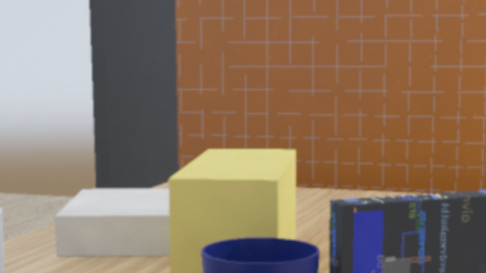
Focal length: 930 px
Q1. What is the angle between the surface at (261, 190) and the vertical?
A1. Approx. 0 degrees.

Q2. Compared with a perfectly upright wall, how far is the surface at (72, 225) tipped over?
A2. Approx. 0 degrees.

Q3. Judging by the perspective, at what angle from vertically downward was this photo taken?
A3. Approx. 84 degrees.

